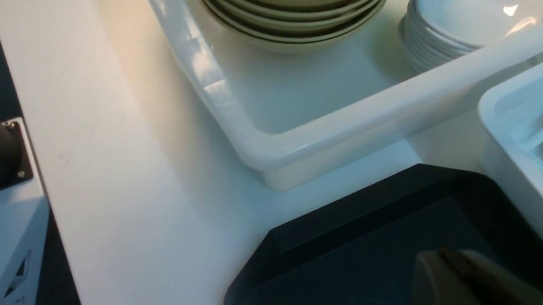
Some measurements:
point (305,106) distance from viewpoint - 52 cm.
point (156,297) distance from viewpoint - 42 cm.
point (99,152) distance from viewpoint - 50 cm.
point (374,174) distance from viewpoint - 48 cm.
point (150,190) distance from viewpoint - 48 cm.
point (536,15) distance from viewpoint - 45 cm.
